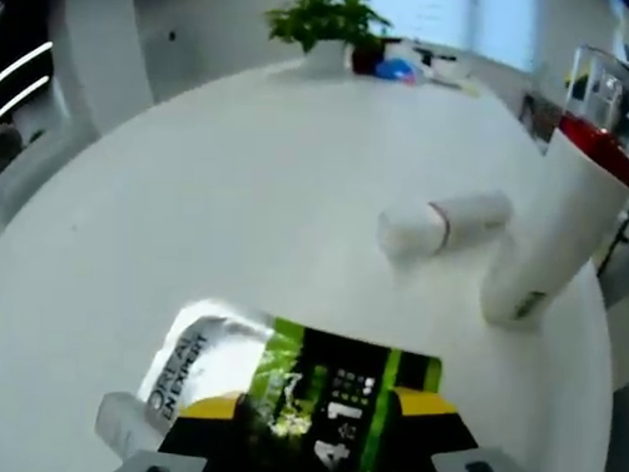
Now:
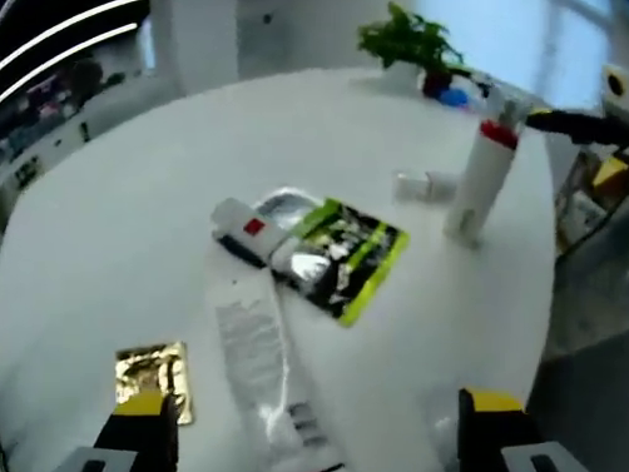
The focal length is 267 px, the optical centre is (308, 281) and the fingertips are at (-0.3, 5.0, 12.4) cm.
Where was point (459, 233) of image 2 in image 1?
[514, 320]
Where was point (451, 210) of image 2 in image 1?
[493, 279]
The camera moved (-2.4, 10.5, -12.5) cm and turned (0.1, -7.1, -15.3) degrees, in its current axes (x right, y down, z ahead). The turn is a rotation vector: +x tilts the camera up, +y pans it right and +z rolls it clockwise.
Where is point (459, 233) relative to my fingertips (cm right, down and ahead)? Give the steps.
Match in image 1: (514, 320)
Lens distortion: too large to triangulate
Depth by eye ≈ 23.4 cm
Right of the camera ≈ 15.0 cm
Down from the camera ≈ -4.8 cm
From the fingertips = (right, down, depth) - fingertips = (15.0, -4.8, 23.4) - (-0.3, 5.0, 12.4) = (15.3, -9.8, 11.0) cm
Would the fingertips close on that exact spot? no
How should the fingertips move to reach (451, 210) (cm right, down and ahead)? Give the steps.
Match in image 1: (493, 279)
Lens distortion: too large to triangulate
Depth by eye ≈ 23.3 cm
Right of the camera ≈ 14.3 cm
Down from the camera ≈ -7.0 cm
From the fingertips = (right, down, depth) - fingertips = (14.3, -7.0, 23.3) - (-0.3, 5.0, 12.4) = (14.6, -12.0, 10.9) cm
Would the fingertips close on that exact spot? no
